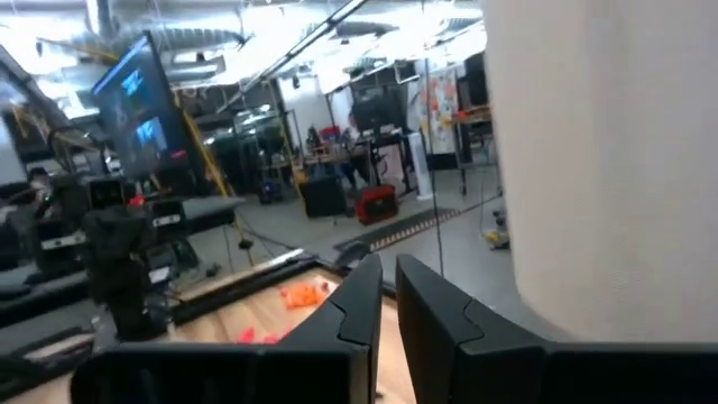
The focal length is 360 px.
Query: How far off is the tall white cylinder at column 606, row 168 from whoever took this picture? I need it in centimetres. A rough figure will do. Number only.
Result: 13
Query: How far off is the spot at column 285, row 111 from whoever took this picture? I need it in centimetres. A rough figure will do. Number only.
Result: 483
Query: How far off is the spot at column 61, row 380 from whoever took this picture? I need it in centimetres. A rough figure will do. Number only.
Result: 56
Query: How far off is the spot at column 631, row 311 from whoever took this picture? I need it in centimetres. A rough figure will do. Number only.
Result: 13
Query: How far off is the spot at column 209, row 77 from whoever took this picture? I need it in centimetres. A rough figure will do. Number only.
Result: 470
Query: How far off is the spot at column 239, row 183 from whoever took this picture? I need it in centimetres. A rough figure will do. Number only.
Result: 512
